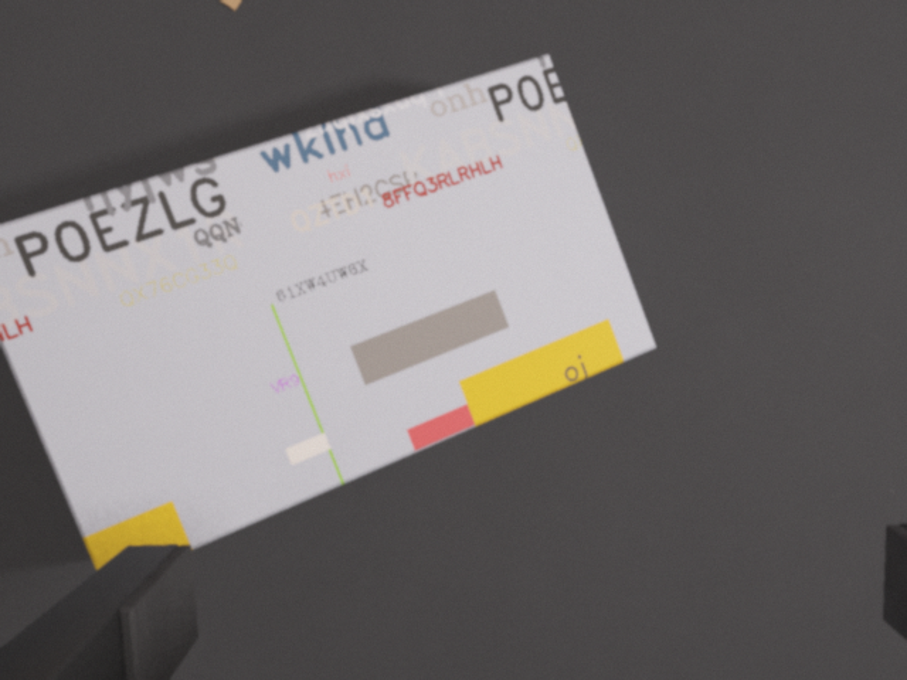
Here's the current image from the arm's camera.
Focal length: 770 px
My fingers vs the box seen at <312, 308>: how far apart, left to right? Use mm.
Left: 47 millimetres.
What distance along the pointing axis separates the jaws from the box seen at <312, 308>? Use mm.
64 millimetres.
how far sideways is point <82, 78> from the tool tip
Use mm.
Left: 111 millimetres.
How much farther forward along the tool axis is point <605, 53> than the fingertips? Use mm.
131 millimetres.
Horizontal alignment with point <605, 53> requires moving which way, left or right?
Right.
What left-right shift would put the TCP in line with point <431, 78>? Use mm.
Left: 21 millimetres.
